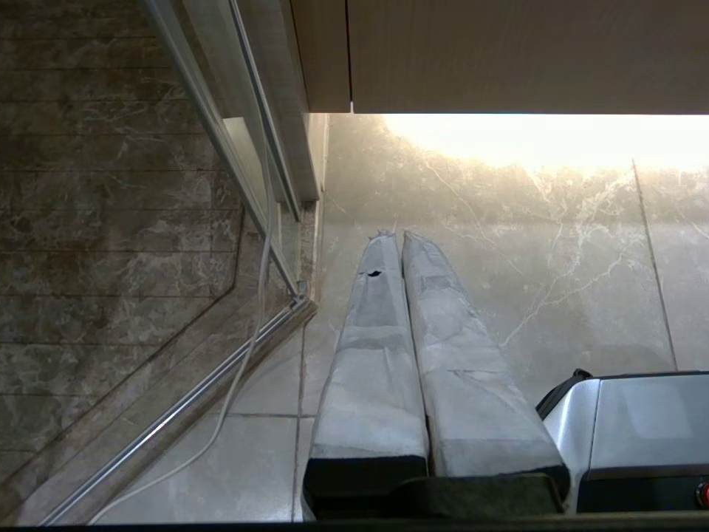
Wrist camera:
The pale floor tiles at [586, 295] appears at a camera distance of 79 cm.
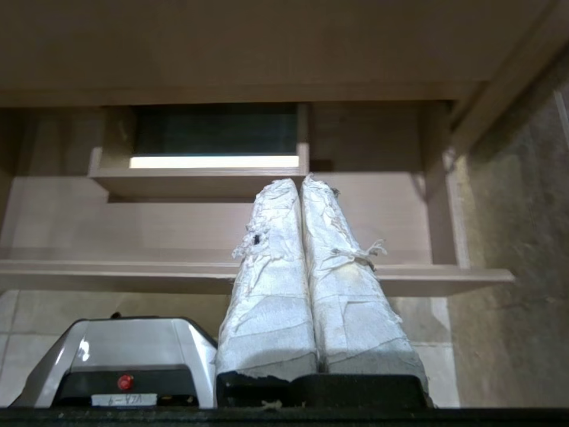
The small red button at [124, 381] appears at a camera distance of 71 cm.
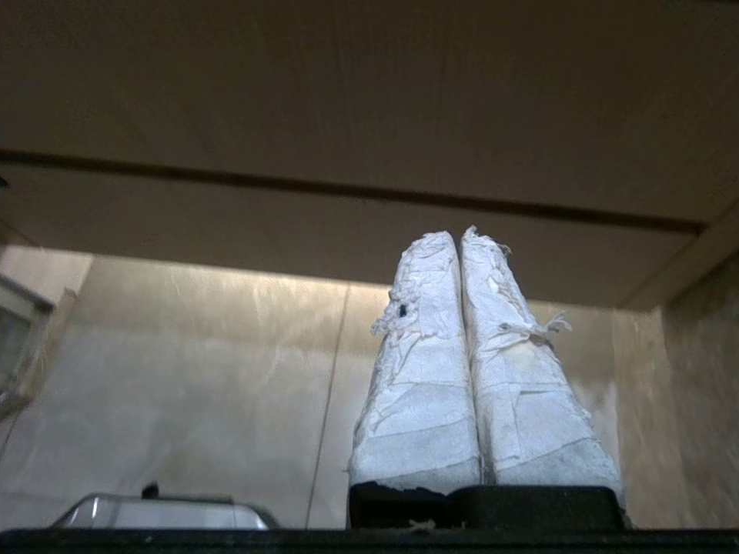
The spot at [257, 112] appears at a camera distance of 51 cm.
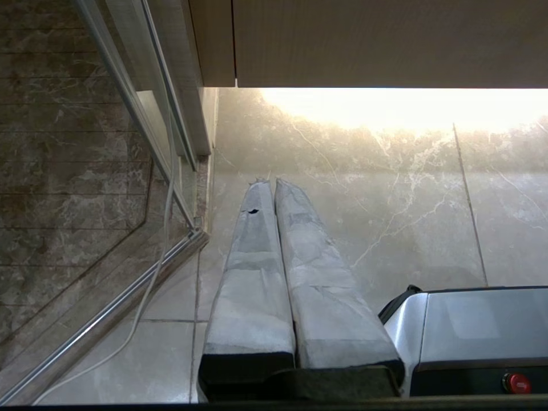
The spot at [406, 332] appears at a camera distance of 51 cm.
